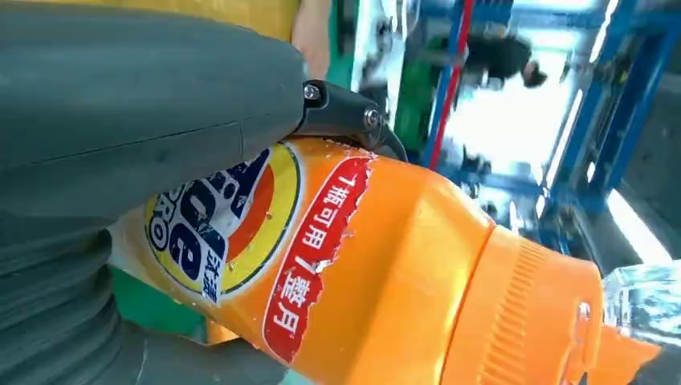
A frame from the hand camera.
Need depth of the surface at <353, 72> from the camera. No need to be exact. Write numbers in words. Eighty-three centimetres
Need depth of the surface at <352, 81> from the camera. No need to be exact. Write numbers in words. Eighty-three centimetres
Let me check the distance from the surface at <352, 81> to the surface at <353, 72>. No need to be exact. Write numbers in words. Two centimetres
